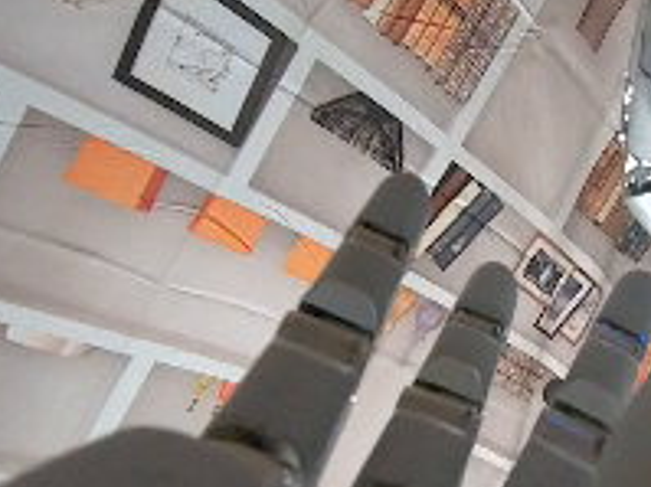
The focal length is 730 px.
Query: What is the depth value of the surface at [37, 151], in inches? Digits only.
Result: 25.5
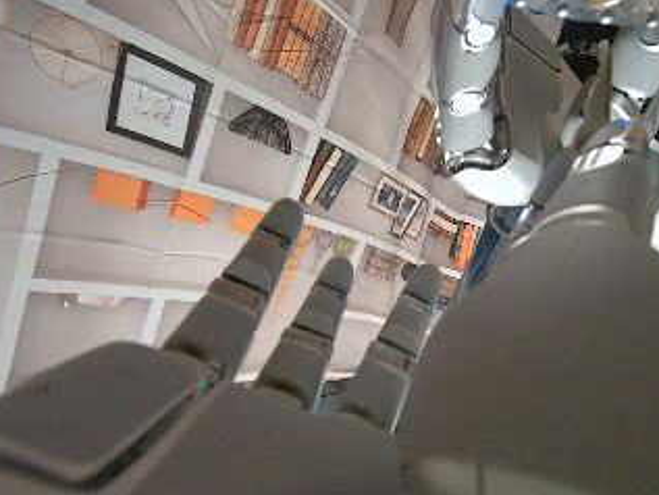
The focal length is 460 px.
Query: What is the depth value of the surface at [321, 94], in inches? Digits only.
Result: 30.8
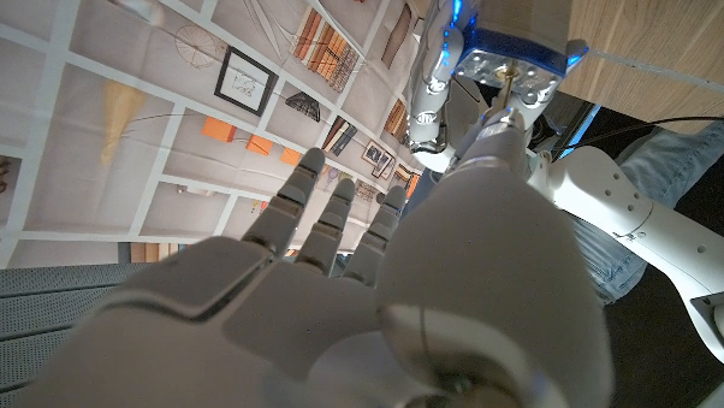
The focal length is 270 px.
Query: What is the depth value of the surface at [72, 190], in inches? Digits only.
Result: 20.2
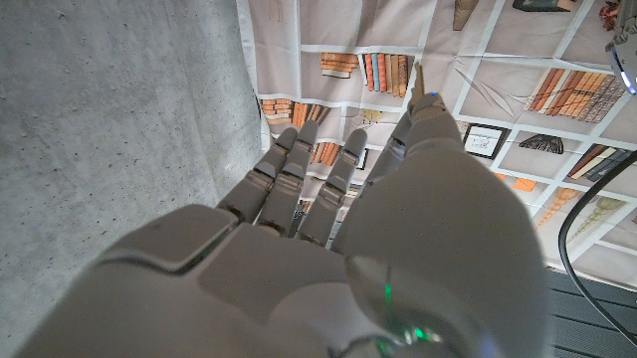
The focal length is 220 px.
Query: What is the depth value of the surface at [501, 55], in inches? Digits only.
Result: 22.8
